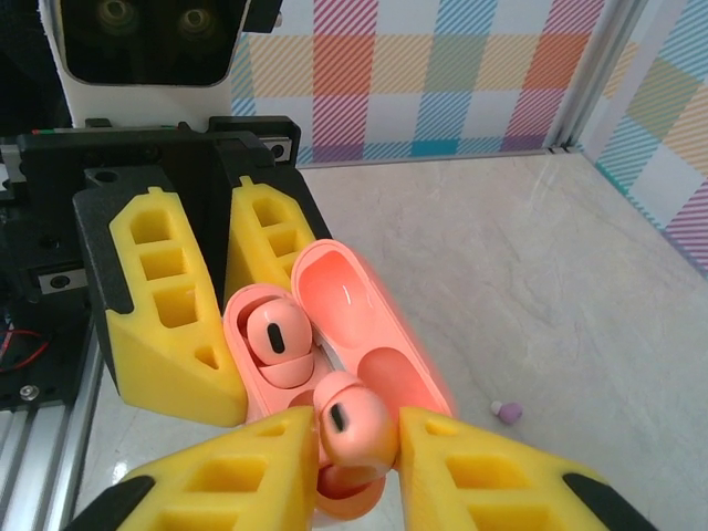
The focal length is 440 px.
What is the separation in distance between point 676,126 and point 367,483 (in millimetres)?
714

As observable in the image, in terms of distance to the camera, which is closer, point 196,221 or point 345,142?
point 196,221

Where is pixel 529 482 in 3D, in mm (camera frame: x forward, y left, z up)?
(62, -26, -31)

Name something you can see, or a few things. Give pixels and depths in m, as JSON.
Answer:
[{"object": "lilac earbud", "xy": [509, 413], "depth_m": 0.391}]

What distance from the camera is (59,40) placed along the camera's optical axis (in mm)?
110

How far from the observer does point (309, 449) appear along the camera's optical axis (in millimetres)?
82

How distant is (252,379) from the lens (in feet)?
0.33

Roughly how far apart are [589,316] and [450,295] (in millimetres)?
158

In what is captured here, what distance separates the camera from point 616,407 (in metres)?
0.42

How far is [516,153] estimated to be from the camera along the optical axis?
78.3cm

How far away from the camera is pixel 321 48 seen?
1.974 ft

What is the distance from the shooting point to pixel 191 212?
15.3 centimetres

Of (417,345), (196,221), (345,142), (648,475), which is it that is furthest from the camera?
(345,142)

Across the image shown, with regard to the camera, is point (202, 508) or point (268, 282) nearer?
point (202, 508)

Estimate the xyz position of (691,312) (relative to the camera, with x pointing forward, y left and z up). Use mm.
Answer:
(505, -402, -53)

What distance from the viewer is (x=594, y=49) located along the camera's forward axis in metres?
0.68

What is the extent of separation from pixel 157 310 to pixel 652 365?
0.51 metres

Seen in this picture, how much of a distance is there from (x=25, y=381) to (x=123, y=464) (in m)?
0.12
